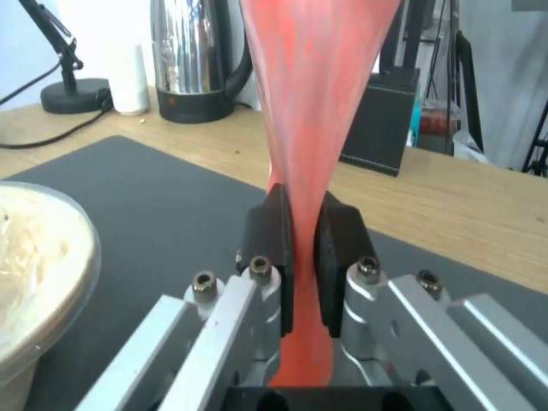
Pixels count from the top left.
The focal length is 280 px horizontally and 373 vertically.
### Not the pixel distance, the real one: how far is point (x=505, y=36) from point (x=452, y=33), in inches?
Roughly 18.5 inches.

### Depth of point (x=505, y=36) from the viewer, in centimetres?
It's about 214.9 centimetres away.

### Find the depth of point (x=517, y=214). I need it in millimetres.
Roughly 336 millimetres.

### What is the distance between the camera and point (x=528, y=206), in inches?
13.8 inches, roughly.

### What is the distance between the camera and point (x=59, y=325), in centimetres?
It's roughly 12.6 centimetres from the lens.

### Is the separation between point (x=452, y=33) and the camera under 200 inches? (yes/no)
Yes

